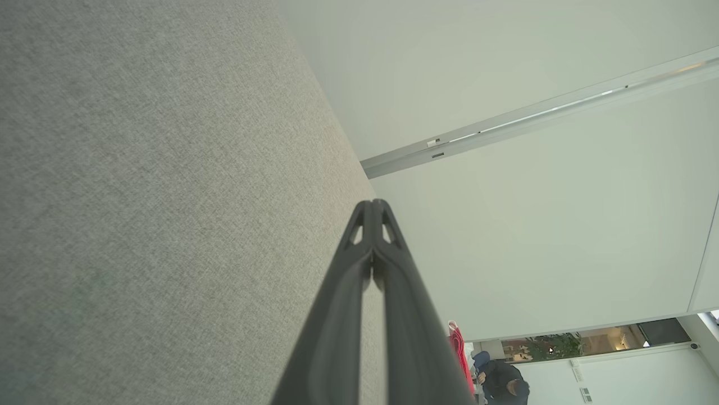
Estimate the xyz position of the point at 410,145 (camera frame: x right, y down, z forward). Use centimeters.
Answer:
(14.8, -13.8, 78.5)

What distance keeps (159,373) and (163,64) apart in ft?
0.59

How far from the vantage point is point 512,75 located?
0.64 meters

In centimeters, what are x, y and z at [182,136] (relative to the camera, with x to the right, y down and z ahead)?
(-11.1, -3.6, 17.1)

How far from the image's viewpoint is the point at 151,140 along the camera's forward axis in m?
0.15

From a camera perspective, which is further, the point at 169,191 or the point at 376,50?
the point at 376,50

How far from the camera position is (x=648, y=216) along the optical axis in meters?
0.75

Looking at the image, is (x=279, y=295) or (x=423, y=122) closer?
(x=279, y=295)

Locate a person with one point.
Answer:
[500, 382]

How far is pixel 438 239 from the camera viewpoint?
37.84 inches

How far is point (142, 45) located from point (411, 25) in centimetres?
59.3

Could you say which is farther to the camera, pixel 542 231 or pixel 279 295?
pixel 542 231

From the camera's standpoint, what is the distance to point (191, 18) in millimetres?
202

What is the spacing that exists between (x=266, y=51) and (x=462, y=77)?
52.6 centimetres

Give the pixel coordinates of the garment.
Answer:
(458, 351)

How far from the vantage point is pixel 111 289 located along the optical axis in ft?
0.41

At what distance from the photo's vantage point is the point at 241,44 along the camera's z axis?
250 mm

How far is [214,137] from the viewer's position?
0.635ft

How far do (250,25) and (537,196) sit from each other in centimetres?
82.7
